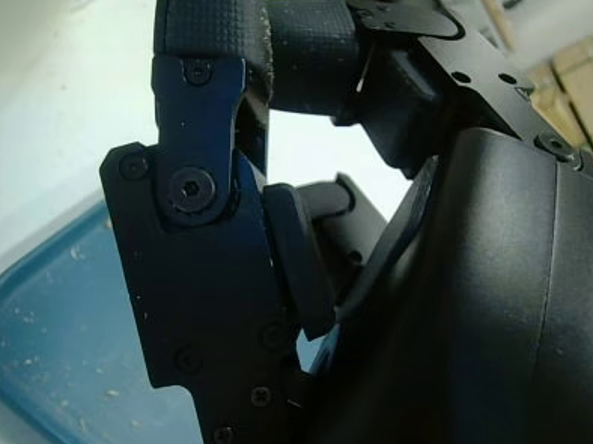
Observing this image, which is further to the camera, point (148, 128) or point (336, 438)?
point (148, 128)

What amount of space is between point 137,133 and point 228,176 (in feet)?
0.706

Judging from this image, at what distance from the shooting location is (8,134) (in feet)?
0.710

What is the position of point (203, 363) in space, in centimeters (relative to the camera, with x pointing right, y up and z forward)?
(-1.5, -2.4, 7.6)

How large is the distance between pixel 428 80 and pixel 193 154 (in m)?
0.060

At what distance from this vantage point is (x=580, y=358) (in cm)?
5.8

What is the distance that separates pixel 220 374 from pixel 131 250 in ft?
0.083

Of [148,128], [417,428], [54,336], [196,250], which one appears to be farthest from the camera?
[148,128]

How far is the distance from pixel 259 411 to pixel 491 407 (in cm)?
3.7

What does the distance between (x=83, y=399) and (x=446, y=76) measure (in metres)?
0.181

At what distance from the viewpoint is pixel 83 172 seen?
0.773ft

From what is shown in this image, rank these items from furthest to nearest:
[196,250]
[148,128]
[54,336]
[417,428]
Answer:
[148,128]
[54,336]
[196,250]
[417,428]

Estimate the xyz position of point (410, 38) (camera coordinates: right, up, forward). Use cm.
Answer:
(2.8, 4.5, 11.1)

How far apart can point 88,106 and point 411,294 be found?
0.243 metres

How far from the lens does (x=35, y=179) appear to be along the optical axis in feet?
0.711

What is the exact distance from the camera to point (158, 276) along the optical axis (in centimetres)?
7.7

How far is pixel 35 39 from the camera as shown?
213 millimetres

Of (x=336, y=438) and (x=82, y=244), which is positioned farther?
(x=82, y=244)

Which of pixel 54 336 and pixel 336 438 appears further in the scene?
pixel 54 336

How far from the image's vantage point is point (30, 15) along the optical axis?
0.196 m

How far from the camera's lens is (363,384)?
6.1 cm

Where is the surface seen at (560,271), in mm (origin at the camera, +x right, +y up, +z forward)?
(39, -7, 64)

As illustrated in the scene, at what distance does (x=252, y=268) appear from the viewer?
76mm
